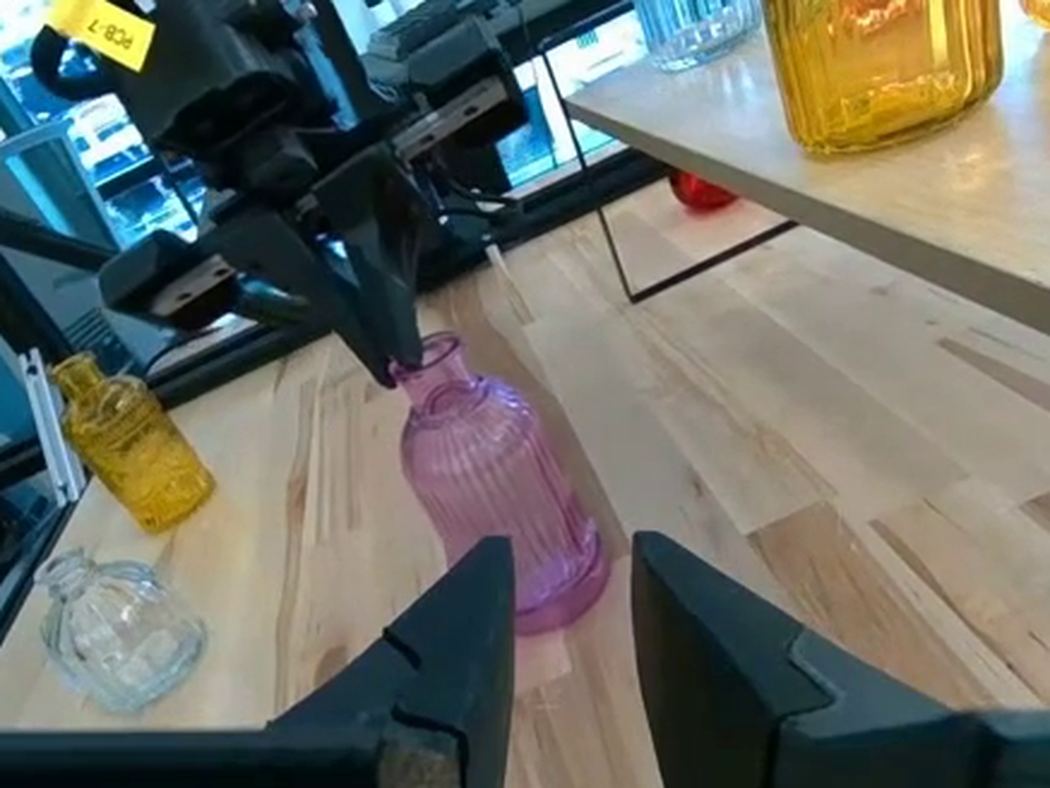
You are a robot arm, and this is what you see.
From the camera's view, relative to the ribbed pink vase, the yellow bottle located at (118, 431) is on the left.
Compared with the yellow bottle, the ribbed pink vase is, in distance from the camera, closer.
